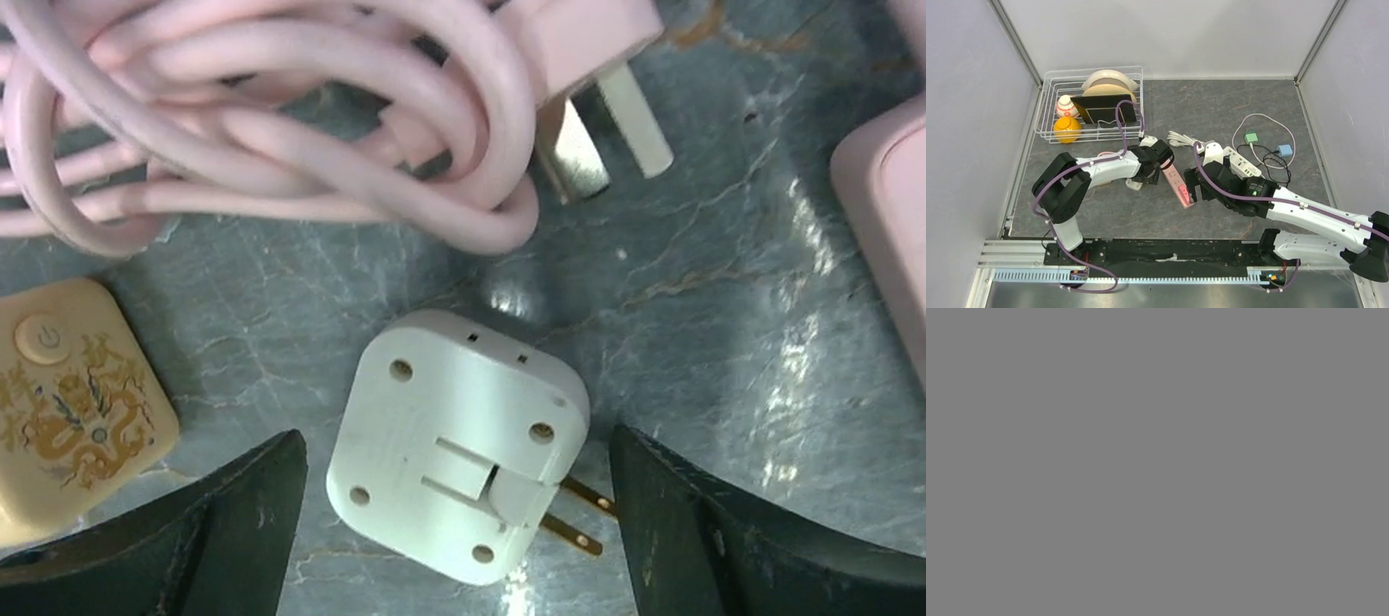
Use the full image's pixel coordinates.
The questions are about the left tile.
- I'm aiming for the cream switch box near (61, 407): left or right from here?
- Left
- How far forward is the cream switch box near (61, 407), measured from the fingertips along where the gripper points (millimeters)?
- Approximately 9 mm
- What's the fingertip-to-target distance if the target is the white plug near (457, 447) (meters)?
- Approximately 0.003 m
